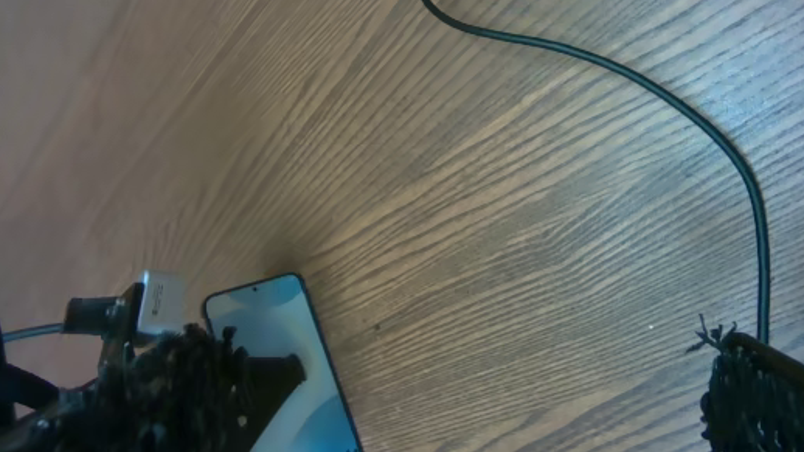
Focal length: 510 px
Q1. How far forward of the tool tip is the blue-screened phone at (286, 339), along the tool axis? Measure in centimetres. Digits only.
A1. 21.6

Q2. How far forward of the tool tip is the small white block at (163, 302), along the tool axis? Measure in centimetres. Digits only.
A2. 18.3

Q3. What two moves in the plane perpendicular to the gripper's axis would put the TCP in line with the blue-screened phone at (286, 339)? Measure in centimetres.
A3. 14.2 to the left and 19.7 down

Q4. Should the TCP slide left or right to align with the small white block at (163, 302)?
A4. left

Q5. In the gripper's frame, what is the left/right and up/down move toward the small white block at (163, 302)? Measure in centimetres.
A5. 20.0 to the left and 13.6 down

